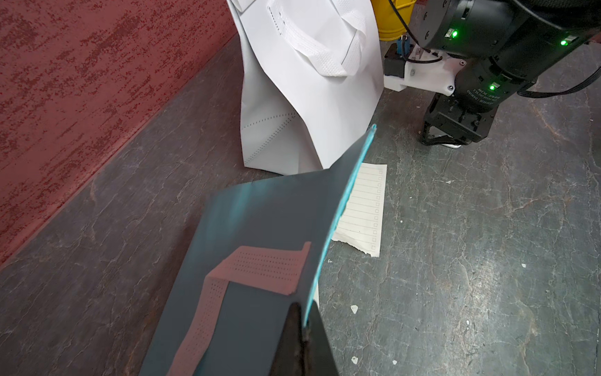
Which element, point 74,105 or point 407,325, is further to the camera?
point 74,105

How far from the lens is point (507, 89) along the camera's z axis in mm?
229

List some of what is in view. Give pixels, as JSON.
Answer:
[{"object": "teal bag", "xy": [261, 226]}]

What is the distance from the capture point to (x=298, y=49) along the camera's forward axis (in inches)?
9.33

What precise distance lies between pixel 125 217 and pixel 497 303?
0.53 m

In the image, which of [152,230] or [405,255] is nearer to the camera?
[405,255]

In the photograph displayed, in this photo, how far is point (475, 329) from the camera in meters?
0.27

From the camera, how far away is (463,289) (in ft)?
0.94

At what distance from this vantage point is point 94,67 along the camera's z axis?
370 millimetres

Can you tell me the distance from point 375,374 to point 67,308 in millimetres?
409

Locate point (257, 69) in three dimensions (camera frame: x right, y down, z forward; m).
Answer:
(-0.039, -0.100, 0.208)

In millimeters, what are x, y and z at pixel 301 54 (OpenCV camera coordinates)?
(1, -130, 240)

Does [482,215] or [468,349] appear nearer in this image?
[468,349]

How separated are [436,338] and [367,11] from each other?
39.8cm

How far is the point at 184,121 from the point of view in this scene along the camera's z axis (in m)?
0.45

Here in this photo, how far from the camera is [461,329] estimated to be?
0.27 metres

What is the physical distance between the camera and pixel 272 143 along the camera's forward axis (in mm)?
324

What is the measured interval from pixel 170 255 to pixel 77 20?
0.34m
